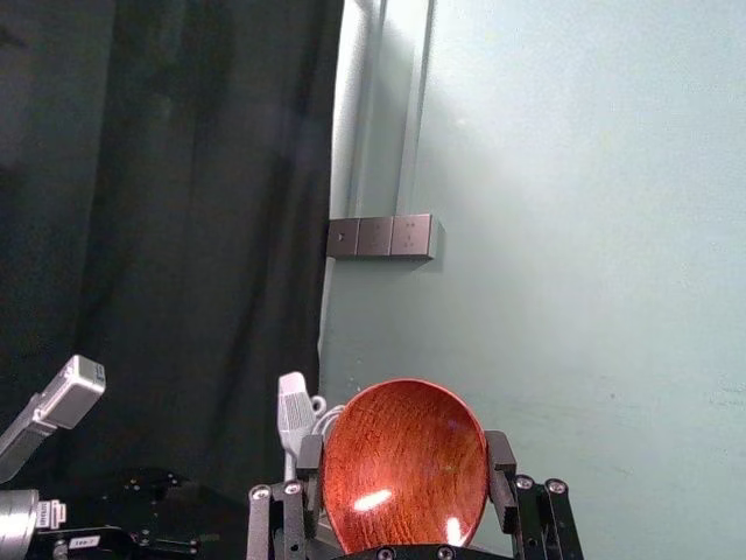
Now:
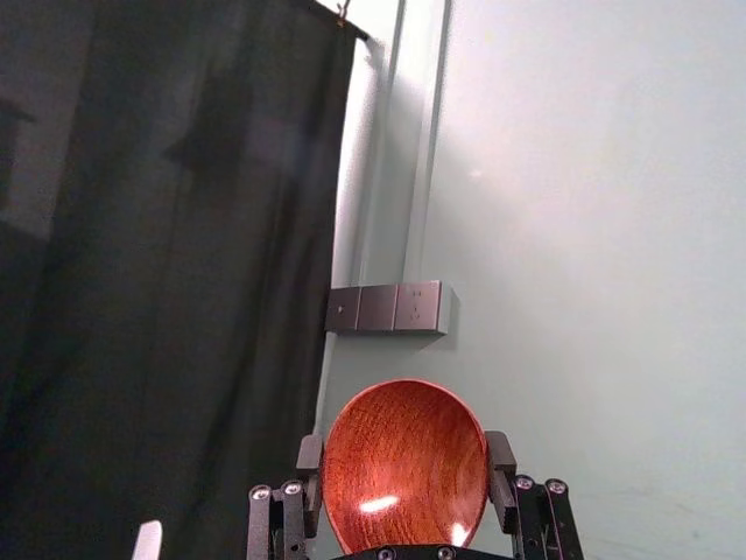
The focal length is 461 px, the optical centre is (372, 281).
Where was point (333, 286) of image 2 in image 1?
[332, 216]
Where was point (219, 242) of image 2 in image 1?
[234, 176]
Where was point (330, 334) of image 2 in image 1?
[330, 258]
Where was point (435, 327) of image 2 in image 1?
[426, 252]
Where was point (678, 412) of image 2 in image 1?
[610, 314]
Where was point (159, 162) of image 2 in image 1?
[178, 101]
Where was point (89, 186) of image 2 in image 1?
[121, 123]
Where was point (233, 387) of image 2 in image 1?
[250, 304]
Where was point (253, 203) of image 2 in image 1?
[261, 140]
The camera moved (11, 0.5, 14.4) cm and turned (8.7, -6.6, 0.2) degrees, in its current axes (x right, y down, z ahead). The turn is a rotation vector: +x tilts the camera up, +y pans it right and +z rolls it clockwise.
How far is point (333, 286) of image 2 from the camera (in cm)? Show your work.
In image 1: (332, 216)
Lens distortion: small
With the camera's turn undone = (332, 216) rotated by (-8.7, 6.6, -0.2) degrees = (385, 287)
Shift in x = 385 - 333 = 52 px
Pixels from centre = 385 - 372 = 13 px
Depth = (focal length · move right - pixels from centre · move ahead) / shift = (461 · 11 - 13 · 14.4) / 52 = (5071 - 187.2) / 52 = 4883.8 / 52 = 93.9 cm
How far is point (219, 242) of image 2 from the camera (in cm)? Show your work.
In image 1: (234, 176)
Lens distortion: small
With the camera's turn undone = (234, 176) rotated by (-8.7, 6.6, -0.2) degrees = (292, 250)
Shift in x = 292 - 219 = 73 px
Pixels from centre = 292 - 372 = -80 px
Depth = (focal length · move right - pixels from centre · move ahead) / shift = (461 · 11 - (-80) · 14.4) / 73 = (5071 - (-1152)) / 73 = 6223 / 73 = 85.2 cm
